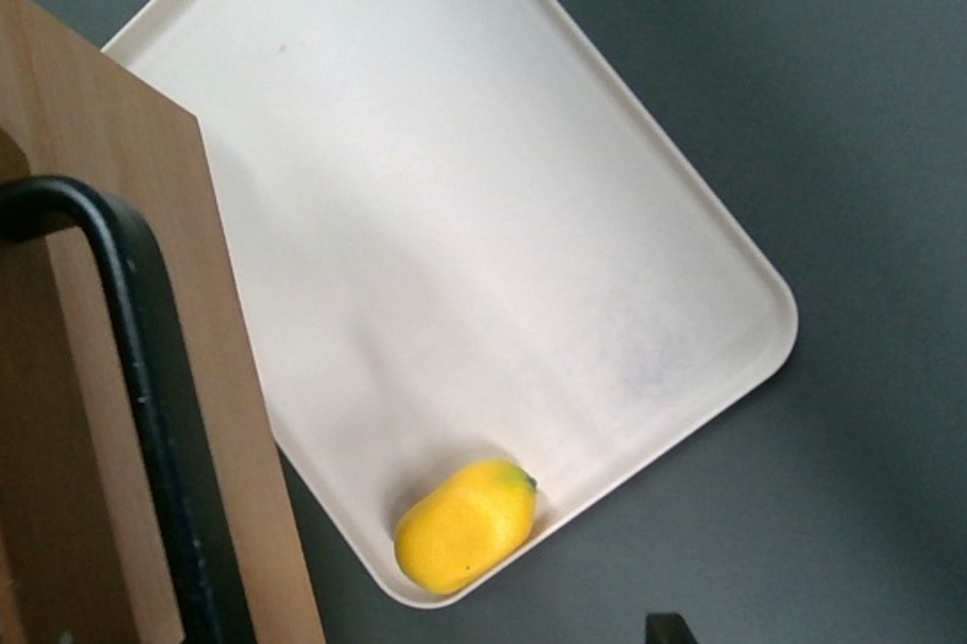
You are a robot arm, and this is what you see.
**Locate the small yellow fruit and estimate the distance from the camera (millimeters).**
463,527, 335 mm

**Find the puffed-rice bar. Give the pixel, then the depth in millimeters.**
I don't see the puffed-rice bar anywhere in the frame.

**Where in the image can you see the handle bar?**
169,444

